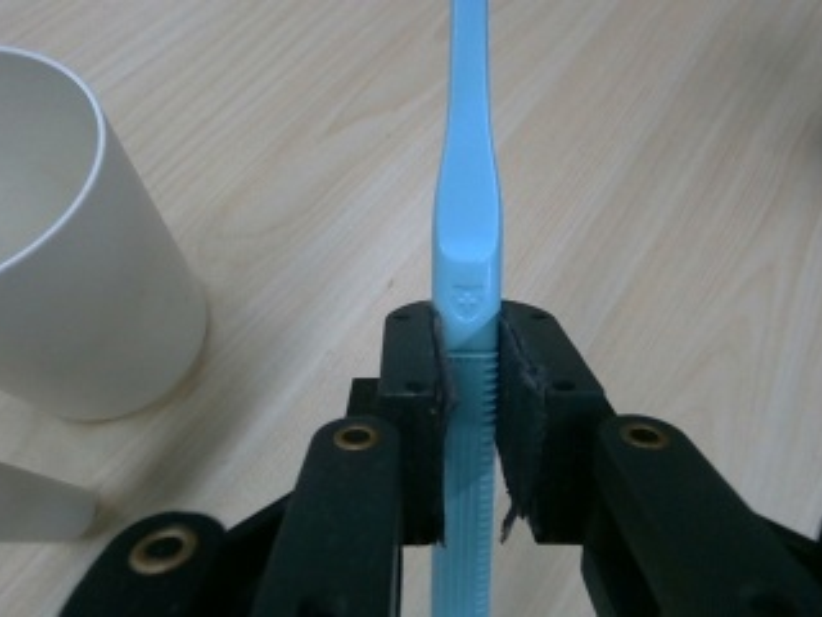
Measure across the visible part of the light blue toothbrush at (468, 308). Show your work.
Actual size: about 1.1 cm
Edge pixels: (435, 308), (499, 308)
Size in pixels = 499 - 435 = 64 px
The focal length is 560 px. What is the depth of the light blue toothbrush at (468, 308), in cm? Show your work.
Depth = focal length * actual size / size in pixels = 560 * 1.1 / 64 = 9.6 cm
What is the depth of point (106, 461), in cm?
19.1
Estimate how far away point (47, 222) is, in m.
0.190
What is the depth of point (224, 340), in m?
0.213
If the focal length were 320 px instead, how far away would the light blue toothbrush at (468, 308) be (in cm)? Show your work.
Depth = focal length * actual size / size in pixels = 320 * 1.1 / 64 = 5.5 cm
